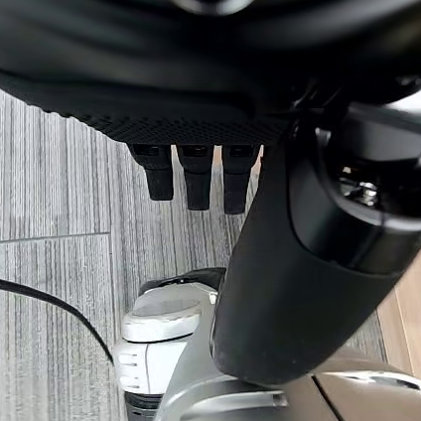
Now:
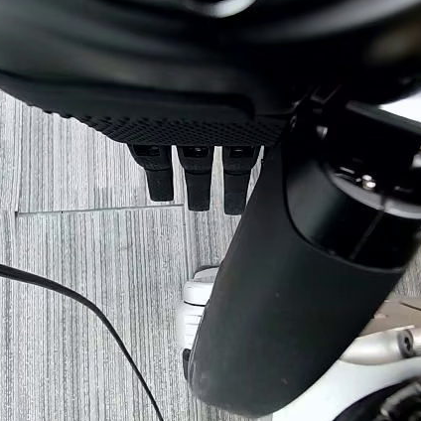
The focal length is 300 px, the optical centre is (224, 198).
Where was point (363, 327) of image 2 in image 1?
moved
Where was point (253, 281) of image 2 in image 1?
moved
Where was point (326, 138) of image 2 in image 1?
on the gripper
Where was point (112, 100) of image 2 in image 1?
on the gripper
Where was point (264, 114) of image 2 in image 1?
on the gripper
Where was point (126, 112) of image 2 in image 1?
on the gripper
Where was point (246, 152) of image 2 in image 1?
on the gripper
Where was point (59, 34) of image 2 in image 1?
on the gripper
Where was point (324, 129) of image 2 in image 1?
on the gripper
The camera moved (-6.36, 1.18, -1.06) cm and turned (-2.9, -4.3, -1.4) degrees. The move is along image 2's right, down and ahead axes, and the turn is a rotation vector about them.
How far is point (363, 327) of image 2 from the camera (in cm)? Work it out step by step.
Match in image 1: it moved, so can't triangulate
Depth by eye ≈ 9.2 cm
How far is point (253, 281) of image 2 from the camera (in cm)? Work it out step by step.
Match in image 1: it moved, so can't triangulate
Depth by eye ≈ 9.1 cm
